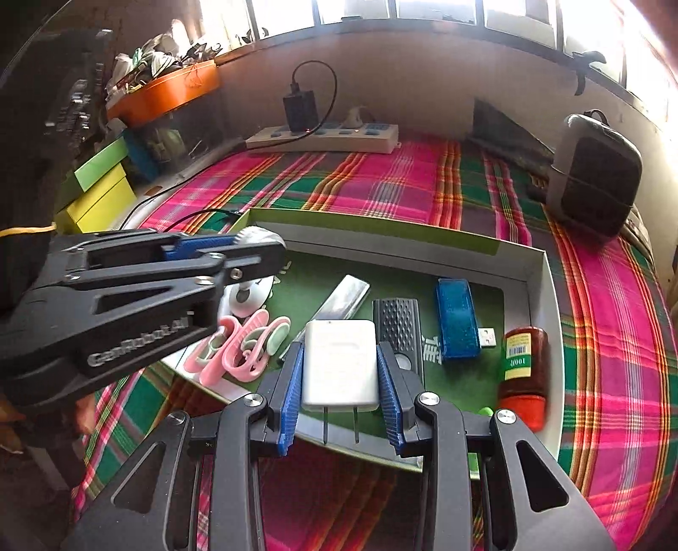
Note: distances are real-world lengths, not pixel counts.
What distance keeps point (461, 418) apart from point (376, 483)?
0.080m

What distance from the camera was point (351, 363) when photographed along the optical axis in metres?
0.107

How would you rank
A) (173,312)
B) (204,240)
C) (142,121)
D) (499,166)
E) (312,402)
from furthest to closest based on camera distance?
(142,121) > (499,166) > (204,240) > (312,402) > (173,312)

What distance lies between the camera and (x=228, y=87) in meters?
0.423

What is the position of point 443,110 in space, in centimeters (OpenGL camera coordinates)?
(17.6, 28.9, -33.6)

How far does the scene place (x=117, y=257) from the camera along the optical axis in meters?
0.095

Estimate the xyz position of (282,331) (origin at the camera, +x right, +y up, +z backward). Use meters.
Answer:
(-0.034, -0.029, -0.161)

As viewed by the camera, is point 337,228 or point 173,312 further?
point 337,228

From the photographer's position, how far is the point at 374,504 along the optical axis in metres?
0.100

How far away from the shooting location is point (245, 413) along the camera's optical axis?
0.070 metres

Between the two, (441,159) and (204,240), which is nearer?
(204,240)

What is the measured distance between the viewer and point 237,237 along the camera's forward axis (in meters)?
0.141

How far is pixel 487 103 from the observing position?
0.282 metres

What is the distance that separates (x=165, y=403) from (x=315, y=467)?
117 millimetres

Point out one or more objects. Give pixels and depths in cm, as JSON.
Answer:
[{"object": "blue stick", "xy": [458, 318], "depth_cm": 14.5}, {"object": "metal bar", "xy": [343, 296], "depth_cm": 17.2}, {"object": "red bottle", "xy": [523, 368], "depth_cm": 10.5}, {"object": "power strip", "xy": [326, 137], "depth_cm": 34.9}, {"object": "white charger", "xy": [339, 364], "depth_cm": 10.7}, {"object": "box", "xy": [536, 279], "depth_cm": 14.9}]

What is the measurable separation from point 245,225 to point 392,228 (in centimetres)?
12.5

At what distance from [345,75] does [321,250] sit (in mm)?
366

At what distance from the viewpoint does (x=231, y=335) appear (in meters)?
0.153
